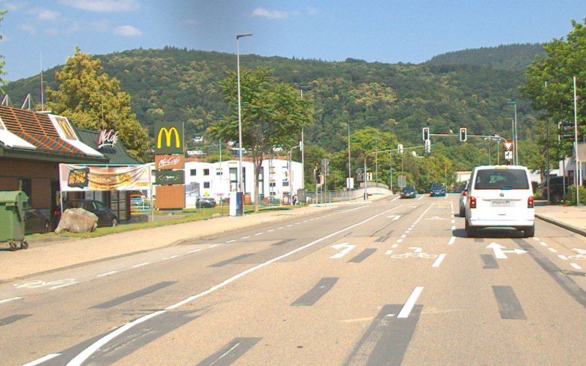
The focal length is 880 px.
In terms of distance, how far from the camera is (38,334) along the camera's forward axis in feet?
32.4

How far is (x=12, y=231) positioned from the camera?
22.7 metres

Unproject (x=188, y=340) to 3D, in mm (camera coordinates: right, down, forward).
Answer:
(-1023, 1486, 8817)

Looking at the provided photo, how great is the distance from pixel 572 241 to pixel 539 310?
38.0 ft

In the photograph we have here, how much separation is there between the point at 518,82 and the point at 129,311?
46.2m

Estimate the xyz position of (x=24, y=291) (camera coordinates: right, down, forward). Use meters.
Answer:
(-4.37, 1.69, 14.85)

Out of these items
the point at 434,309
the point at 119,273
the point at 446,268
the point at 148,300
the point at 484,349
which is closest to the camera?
the point at 484,349

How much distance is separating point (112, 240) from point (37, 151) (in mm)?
13200

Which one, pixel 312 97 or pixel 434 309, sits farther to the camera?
pixel 312 97

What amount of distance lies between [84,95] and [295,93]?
24041mm

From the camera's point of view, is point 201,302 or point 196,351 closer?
point 196,351

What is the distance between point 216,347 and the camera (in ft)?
27.5

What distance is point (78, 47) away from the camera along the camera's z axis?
242ft

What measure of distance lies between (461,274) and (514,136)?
60.3 meters

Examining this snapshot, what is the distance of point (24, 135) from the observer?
38.7 meters

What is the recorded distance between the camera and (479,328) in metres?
9.04

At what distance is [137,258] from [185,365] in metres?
13.4

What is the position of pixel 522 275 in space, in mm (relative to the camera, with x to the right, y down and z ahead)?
(3689, 1429, 13925)

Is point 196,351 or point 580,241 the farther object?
point 580,241

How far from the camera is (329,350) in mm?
8017

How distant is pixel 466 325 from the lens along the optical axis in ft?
30.0

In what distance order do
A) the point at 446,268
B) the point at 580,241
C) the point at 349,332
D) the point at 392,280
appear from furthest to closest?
the point at 580,241
the point at 446,268
the point at 392,280
the point at 349,332

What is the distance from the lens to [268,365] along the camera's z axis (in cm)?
748
